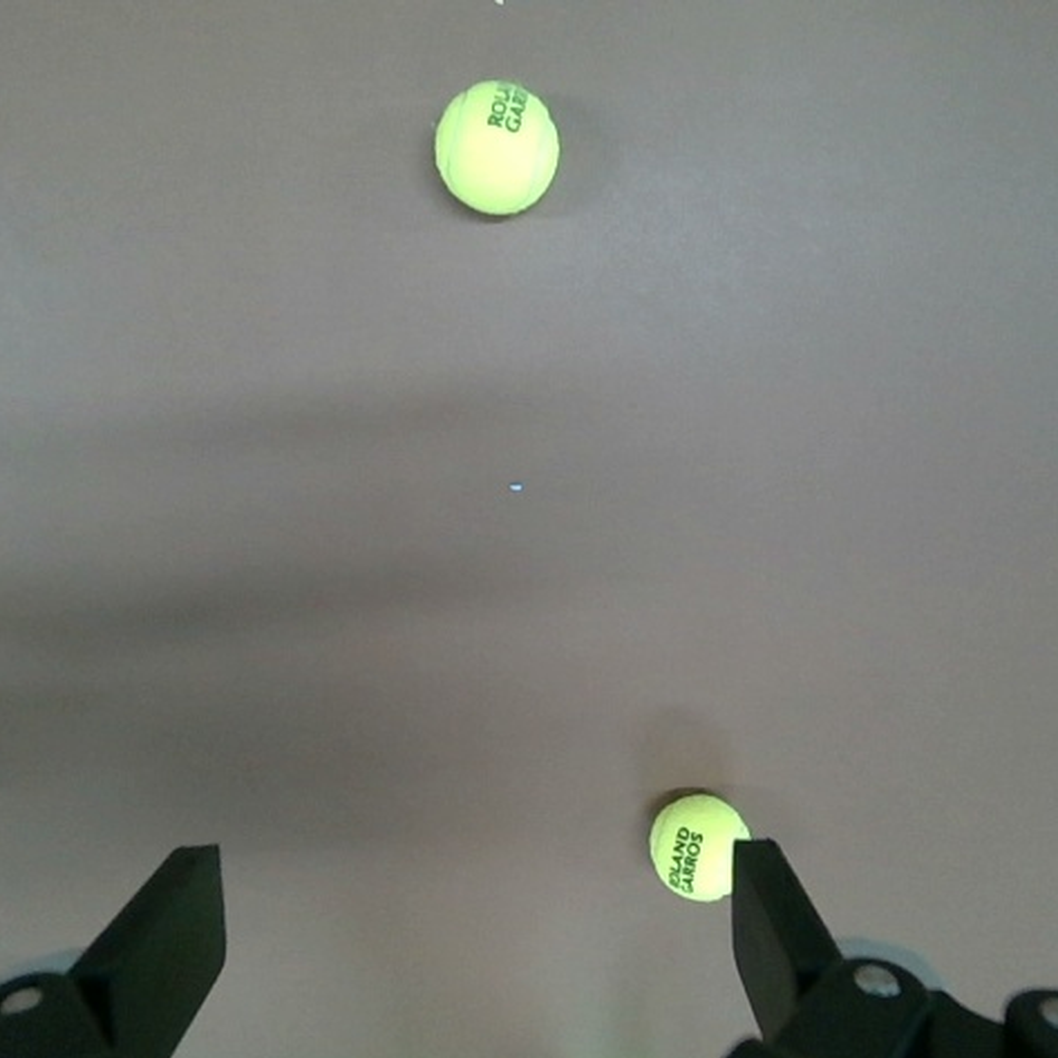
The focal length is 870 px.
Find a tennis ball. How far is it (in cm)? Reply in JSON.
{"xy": [497, 144], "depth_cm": 45.8}
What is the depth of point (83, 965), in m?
0.117
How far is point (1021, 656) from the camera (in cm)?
59.4
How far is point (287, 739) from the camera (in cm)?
60.4
